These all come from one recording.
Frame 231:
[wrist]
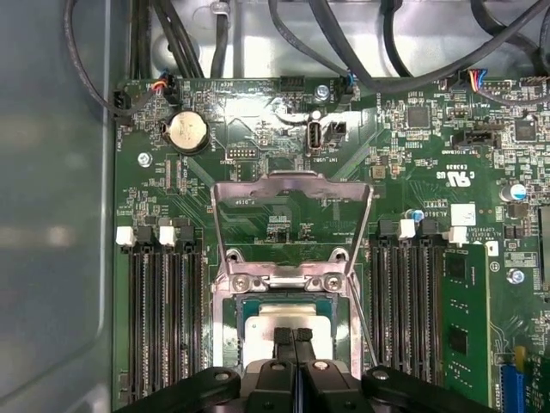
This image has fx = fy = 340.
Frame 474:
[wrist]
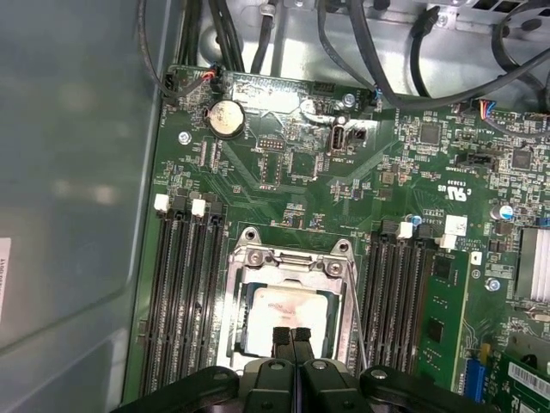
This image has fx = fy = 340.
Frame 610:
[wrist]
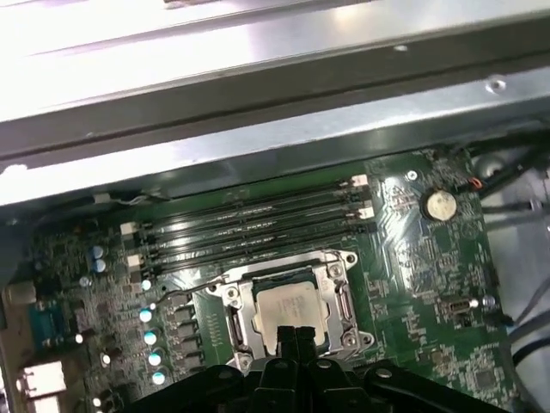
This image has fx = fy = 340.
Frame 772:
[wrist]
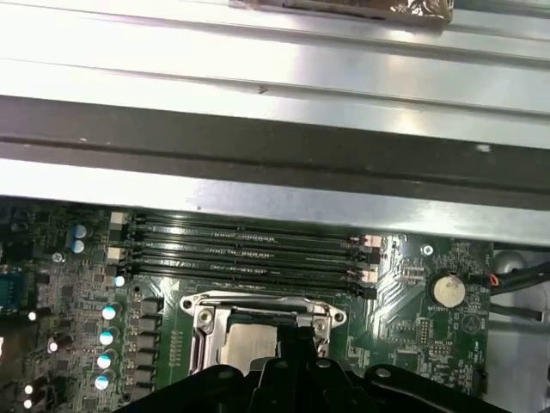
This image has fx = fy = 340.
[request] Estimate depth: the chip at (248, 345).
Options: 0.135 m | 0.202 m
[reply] 0.202 m
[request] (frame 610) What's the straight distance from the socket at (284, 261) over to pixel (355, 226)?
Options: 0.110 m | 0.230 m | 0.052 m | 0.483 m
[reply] 0.052 m
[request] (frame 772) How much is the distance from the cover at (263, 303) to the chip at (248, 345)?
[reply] 0.026 m.
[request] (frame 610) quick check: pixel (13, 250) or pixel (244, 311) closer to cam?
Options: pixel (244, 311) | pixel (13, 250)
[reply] pixel (13, 250)
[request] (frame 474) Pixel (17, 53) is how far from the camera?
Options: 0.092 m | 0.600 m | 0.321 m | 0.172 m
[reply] 0.092 m
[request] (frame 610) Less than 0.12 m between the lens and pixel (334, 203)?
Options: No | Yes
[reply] No
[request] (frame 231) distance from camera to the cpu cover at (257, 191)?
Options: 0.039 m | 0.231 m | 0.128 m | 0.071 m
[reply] 0.128 m
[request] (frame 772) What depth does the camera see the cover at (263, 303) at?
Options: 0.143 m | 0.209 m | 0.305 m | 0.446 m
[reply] 0.209 m
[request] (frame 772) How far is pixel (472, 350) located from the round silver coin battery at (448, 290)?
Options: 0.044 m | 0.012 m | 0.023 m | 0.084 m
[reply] 0.044 m
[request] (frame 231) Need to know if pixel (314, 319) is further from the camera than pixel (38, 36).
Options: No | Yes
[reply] Yes
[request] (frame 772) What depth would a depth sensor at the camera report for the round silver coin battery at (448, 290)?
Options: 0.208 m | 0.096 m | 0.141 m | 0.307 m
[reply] 0.208 m
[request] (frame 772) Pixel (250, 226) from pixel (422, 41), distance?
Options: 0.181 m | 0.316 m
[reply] 0.181 m
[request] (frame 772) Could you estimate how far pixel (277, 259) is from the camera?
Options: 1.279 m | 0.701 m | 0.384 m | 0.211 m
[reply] 0.211 m
